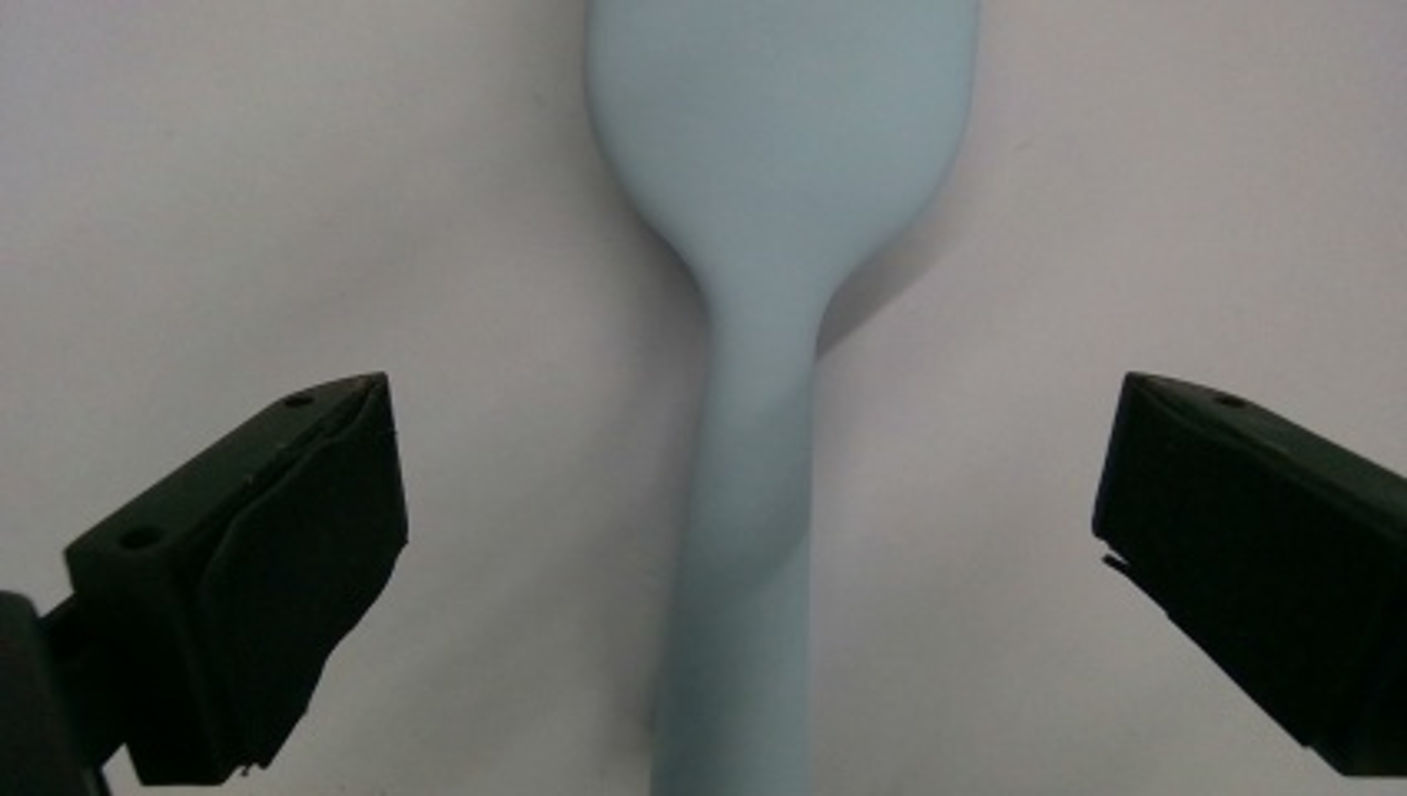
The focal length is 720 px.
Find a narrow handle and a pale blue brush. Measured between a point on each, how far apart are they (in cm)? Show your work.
Narrow handle: pixel (731, 721), depth ≈ 13.0 cm
Pale blue brush: pixel (778, 107), depth ≈ 12.1 cm
Difference across the image ≈ 10.8 cm
Depth difference = 13.0 - 12.1 = 0.9 cm
Total distance = sqrt(difference across the image^2 + depth difference^2) = sqrt(10.8^2 + 0.9^2) = 10.8 cm
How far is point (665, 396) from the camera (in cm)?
15.8
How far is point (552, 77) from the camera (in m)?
0.155
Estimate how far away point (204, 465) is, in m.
0.067
